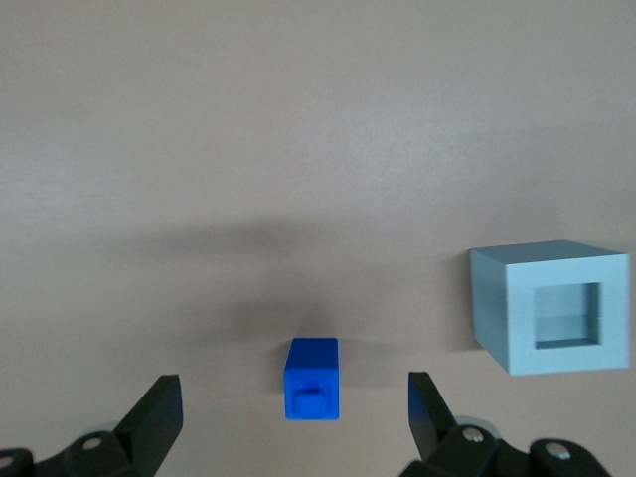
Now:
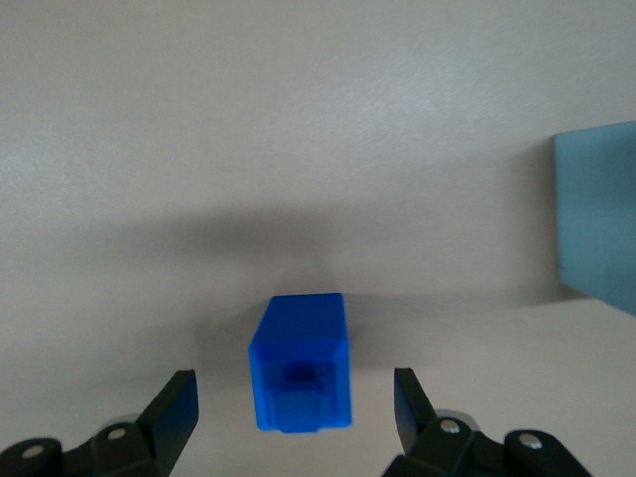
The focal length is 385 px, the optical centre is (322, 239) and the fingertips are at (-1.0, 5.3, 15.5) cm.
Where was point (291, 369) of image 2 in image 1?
[307, 383]
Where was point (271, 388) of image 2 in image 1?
[296, 393]
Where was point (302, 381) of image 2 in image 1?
[313, 389]
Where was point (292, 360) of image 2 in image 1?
[308, 379]
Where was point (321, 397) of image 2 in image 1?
[322, 400]
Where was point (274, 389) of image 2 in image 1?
[297, 393]
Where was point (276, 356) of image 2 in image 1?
[301, 373]
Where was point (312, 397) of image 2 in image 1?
[318, 399]
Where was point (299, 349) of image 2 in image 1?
[313, 371]
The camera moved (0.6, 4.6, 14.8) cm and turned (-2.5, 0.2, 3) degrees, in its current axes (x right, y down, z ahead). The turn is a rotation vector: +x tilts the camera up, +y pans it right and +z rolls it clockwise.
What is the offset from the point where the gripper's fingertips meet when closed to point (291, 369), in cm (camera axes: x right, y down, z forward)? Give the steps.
Same point in image 1: (307, 383)
Lens distortion: small
Without the rotation = (307, 383) rotated by (2.5, -0.2, -3) degrees = (313, 365)
Disparity in x = 313 − 291 = 22 px
Pixels from centre = 313 − 322 = -9 px
Depth = (focal length × move right − pixels from centre × move ahead) / disparity = (385 × 0.6 − (-9) × 14.8) / 22 = (231 − (-133.2)) / 22 = 364.2 / 22 = 16.6 cm
Right of the camera = (x − centre x) × depth / focal length = (291 − 322) × 16.6 / 385 = -1.3 cm
Down from the camera = (y − centre y) × depth / focal length = (369 − 239) × 16.6 / 385 = 5.6 cm
Offset = (right, down, depth) − fingertips = (-1.3, 5.6, 16.6) − (-1.0, 5.3, 15.5) = (-0.3, 0.3, 1.1) cm
Would closing now pinch that exact spot? maybe
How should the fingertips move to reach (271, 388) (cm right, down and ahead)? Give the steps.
Same point in image 1: (296, 393)
Lens distortion: small
Without the rotation = (296, 393) rotated by (2.5, -0.2, -3) degrees = (303, 375)
Disparity in x = 303 − 271 = 32 px
Pixels from centre = 303 − 322 = -19 px
Depth = (focal length × move right − pixels from centre × move ahead) / disparity = (385 × 0.6 − (-19) × 14.8) / 32 = (231 − (-281.2)) / 32 = 512.2 / 32 = 16.0 cm
Right of the camera = (x − centre x) × depth / focal length = (271 − 322) × 16.0 / 385 = -2.1 cm
Down from the camera = (y − centre y) × depth / focal length = (388 − 239) × 16.0 / 385 = 6.2 cm
Offset = (right, down, depth) − fingertips = (-2.1, 6.2, 16.0) − (-1.0, 5.3, 15.5) = (-1.1, 0.9, 0.5) cm
Would closing now pinch that exact spot? yes
